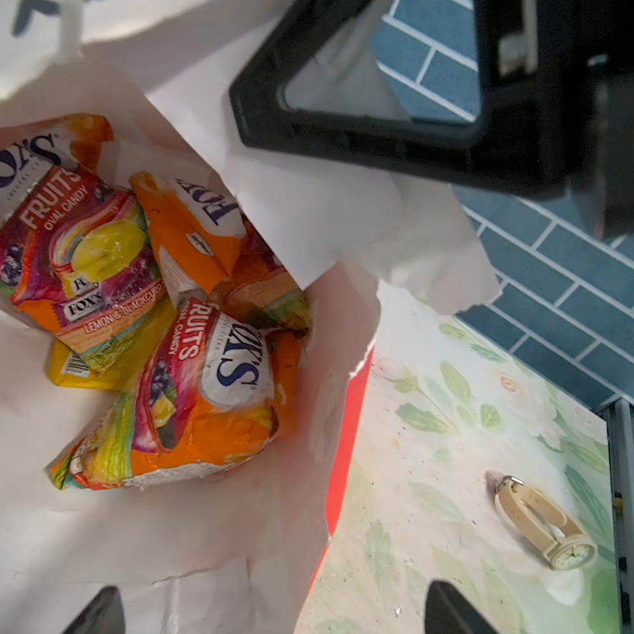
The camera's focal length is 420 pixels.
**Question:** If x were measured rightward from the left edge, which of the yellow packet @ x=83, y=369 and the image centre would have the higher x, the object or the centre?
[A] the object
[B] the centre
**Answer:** B

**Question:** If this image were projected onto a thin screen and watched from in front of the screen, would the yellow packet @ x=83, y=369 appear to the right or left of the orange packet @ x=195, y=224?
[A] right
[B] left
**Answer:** B

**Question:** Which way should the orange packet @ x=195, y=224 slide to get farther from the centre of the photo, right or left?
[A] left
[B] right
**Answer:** A

